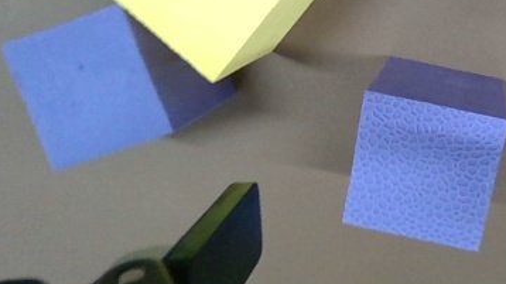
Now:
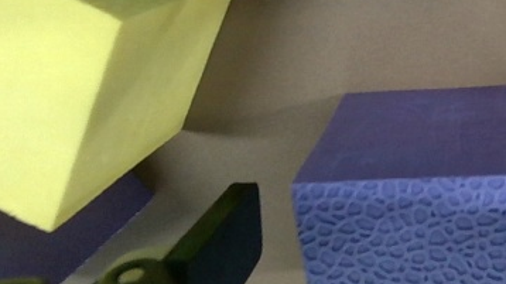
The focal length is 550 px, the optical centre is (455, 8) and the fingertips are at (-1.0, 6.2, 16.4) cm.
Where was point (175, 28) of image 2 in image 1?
out of view
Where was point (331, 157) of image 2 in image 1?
[387, 84]
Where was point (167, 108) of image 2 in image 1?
[277, 33]
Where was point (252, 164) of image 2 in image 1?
[313, 85]
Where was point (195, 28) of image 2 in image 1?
out of view
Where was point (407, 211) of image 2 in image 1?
[427, 123]
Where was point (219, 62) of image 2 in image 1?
[311, 14]
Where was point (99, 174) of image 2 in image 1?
[241, 59]
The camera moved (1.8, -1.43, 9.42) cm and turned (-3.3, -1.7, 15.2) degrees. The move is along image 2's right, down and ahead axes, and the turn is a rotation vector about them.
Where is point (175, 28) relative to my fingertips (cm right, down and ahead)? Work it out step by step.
Match in image 1: out of view, so can't triangulate
Estimated depth ~ 15.2 cm
Right of the camera = (x - centre x) * depth / focal length = (175 - 455) * 15.2 / 550 = -7.7 cm
Down from the camera = (y - centre y) * depth / focal length = (28 - 8) * 15.2 / 550 = 0.6 cm
Offset = (right, down, depth) - fingertips = (-7.7, 0.6, 15.2) - (-1.0, 6.2, 16.4) = (-6.7, -5.6, -1.2) cm
If I closed now, would that point be between the fingertips? no
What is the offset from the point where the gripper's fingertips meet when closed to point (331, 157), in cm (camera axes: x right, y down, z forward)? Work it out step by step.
Match in image 1: (387, 84)
Lens distortion: small
Without the rotation = (387, 84) rotated by (3.3, 1.7, -15.2) degrees = (422, 65)
Parallax in y = 65 - 157 = -92 px
Pixels from centre = 65 - 8 = 57 px
Depth = (focal length * move down - pixels from centre * move ahead) / parallax = (550 * (-1.43) - 57 * 9.42) / (-92) = (-786.5 - 536.94) / (-92) = -1323.44 / (-92) = 14.4 cm
Right of the camera = (x - centre x) * depth / focal length = (331 - 455) * 14.4 / 550 = -3.2 cm
Down from the camera = (y - centre y) * depth / focal length = (157 - 8) * 14.4 / 550 = 3.9 cm
Offset = (right, down, depth) - fingertips = (-3.2, 3.9, 14.4) - (-1.0, 6.2, 16.4) = (-2.2, -2.3, -2.0) cm
If I closed now, would that point be between the fingertips? no
